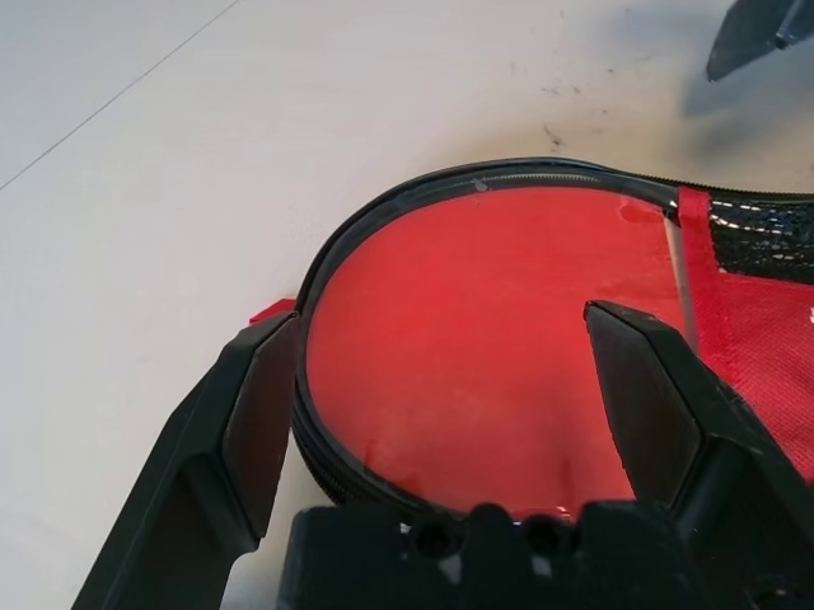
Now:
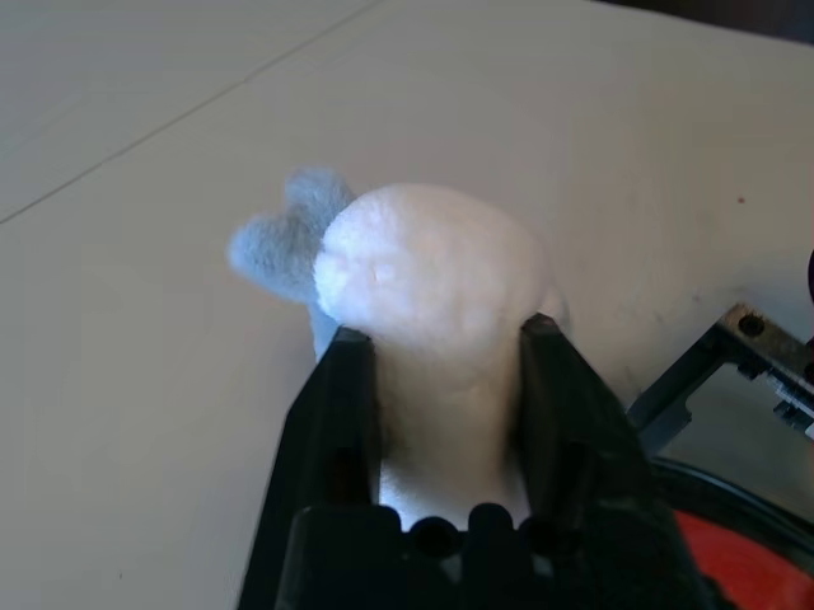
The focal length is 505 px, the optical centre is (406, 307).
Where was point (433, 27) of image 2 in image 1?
out of view
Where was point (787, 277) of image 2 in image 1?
[698, 51]
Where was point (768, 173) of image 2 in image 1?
out of view
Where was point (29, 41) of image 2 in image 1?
[80, 30]
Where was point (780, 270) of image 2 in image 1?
[692, 47]
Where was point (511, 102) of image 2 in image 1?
out of view
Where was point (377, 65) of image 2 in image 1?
out of view
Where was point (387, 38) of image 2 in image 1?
out of view
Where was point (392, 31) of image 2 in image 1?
out of view
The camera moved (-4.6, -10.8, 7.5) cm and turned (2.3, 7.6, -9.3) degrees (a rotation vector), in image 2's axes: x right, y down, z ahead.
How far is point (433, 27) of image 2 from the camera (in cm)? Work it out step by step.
Match in image 1: out of view, so can't triangulate
Depth by eye ≈ 47.2 cm
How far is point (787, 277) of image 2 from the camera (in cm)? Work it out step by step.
Match in image 1: (698, 51)
Lens distortion: small
Without the rotation = (698, 51) rotated by (-2.3, -7.6, 9.3) degrees = (643, 133)
Parallax in x = 643 - 787 = -144 px
Pixels from centre = 643 - 406 = 237 px
Depth = (focal length · move right - pixels from centre · move ahead) / parallax = (505 · (-4.6) - 237 · 7.5) / (-144) = (-2323 - 1777.5) / (-144) = -4100.5 / (-144) = 28.5 cm
